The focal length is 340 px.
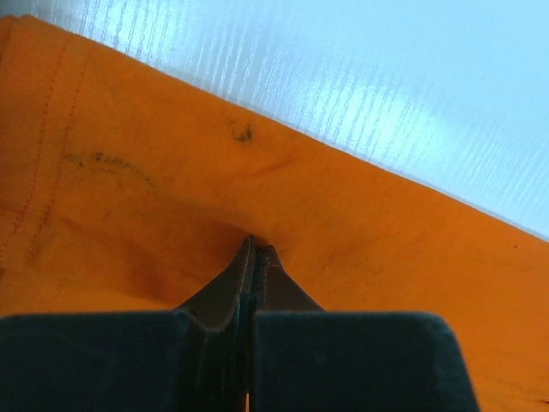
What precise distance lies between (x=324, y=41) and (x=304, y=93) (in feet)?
0.066

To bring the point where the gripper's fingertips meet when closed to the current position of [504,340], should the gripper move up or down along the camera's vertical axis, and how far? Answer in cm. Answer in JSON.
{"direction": "down", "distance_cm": 5.9}

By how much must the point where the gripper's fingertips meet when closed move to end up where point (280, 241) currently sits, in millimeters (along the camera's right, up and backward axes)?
(8, 5, 2)

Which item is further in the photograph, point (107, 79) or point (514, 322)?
point (514, 322)

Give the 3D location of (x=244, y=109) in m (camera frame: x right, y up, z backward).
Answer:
(-0.012, 0.038, -0.127)

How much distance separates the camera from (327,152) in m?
0.140

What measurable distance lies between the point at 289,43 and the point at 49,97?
3.39 inches

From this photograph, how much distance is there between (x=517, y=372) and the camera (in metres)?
0.209

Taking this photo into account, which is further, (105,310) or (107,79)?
(105,310)

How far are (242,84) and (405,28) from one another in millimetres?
68

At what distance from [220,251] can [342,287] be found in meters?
0.063

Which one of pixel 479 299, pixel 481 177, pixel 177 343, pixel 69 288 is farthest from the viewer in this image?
pixel 479 299

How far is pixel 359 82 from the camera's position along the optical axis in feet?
0.442

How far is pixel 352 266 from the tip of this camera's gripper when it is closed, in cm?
4.5

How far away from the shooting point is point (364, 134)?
0.143 m

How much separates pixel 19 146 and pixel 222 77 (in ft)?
0.246

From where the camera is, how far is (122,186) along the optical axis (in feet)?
0.417

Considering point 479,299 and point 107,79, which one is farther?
point 479,299

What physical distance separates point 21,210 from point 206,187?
68 millimetres

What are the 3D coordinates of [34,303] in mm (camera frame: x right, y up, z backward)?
(-97, -37, -132)

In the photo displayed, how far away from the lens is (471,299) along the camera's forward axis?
183 millimetres

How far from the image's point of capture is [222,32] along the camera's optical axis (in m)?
0.119

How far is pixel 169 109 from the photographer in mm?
121

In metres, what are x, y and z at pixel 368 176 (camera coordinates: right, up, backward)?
(0.040, 0.015, -0.147)

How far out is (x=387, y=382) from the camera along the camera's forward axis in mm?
30

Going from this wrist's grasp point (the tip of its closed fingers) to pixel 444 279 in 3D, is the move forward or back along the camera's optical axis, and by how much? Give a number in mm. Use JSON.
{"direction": "forward", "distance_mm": 26}

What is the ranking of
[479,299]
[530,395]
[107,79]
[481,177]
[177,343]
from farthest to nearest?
[530,395]
[479,299]
[481,177]
[107,79]
[177,343]
